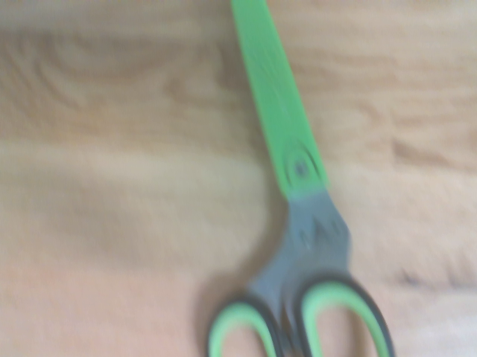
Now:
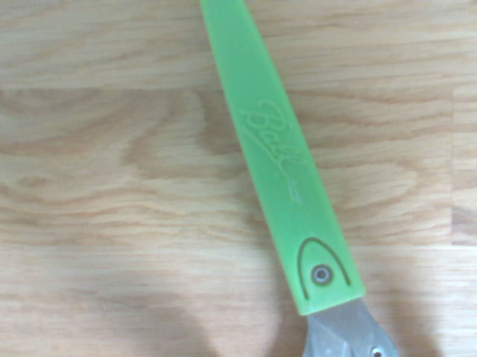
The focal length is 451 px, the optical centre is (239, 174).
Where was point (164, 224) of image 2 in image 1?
[189, 140]
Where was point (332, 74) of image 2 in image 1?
[314, 42]
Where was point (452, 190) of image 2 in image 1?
[393, 127]
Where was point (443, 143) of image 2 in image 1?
[388, 95]
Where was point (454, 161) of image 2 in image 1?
[395, 108]
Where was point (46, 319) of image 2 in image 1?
[99, 202]
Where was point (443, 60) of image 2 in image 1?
[390, 38]
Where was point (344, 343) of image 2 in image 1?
[312, 216]
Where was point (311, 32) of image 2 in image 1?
[302, 12]
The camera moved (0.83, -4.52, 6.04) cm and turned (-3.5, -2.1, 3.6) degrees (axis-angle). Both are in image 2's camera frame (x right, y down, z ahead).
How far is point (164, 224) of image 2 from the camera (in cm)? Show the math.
Same point in image 1: (189, 140)
Lens distortion: small
Without the rotation = (189, 140) rotated by (3.5, 2.1, -3.6) degrees = (203, 115)
Shift in y = 115 - 224 = -109 px
Pixels from centre = 115 - 174 = -59 px
Depth = (focal length · move down - pixels from centre · move ahead) / shift = (451 · (-4.52) - (-59) · 6.04) / (-109) = (-2038.52 - (-356.36)) / (-109) = -1682.16 / (-109) = 15.4 cm
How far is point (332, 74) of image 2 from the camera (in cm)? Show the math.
Same point in image 1: (314, 42)
Lens distortion: small
Without the rotation = (314, 42) rotated by (3.5, 2.1, -3.6) degrees = (323, 5)
Shift in y = 5 - 74 = -69 px
Pixels from centre = 5 - 174 = -169 px
Depth = (focal length · move down - pixels from centre · move ahead) / shift = (451 · (-4.52) - (-169) · 6.04) / (-69) = (-2038.52 - (-1020.76)) / (-69) = -1017.76 / (-69) = 14.8 cm
